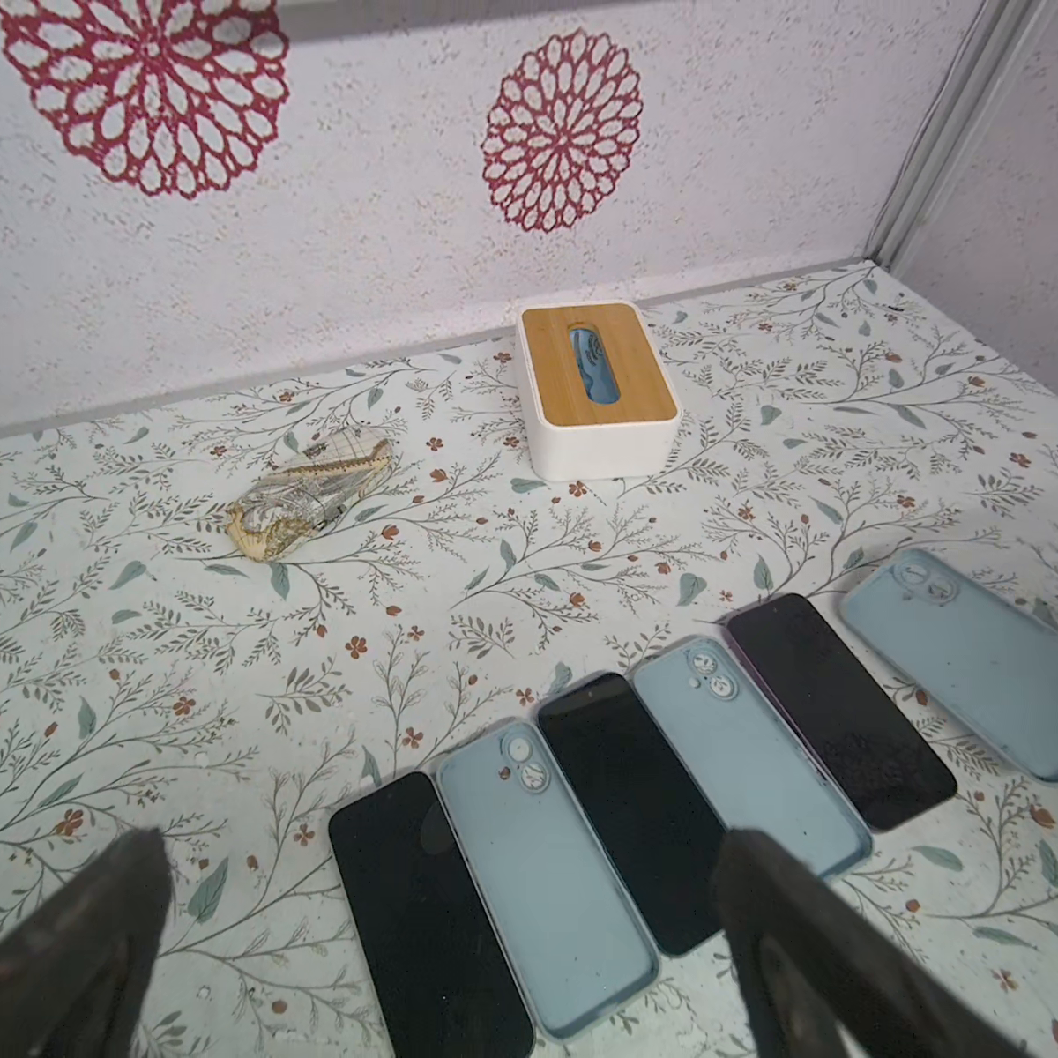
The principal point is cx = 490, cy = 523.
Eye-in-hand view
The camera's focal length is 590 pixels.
<question>How many m is the black-screened phone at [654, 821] from the camera along each axis? The axes are x right, y up, z backward; give signed x, y, z.</question>
<answer>[0.129, -0.169, -0.359]</answer>
<question>Can you work out the 3D position of the bare black handset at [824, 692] relative to the camera? Please use x right, y up, z backward and give the numbers in m.</question>
<answer>[0.262, -0.108, -0.404]</answer>
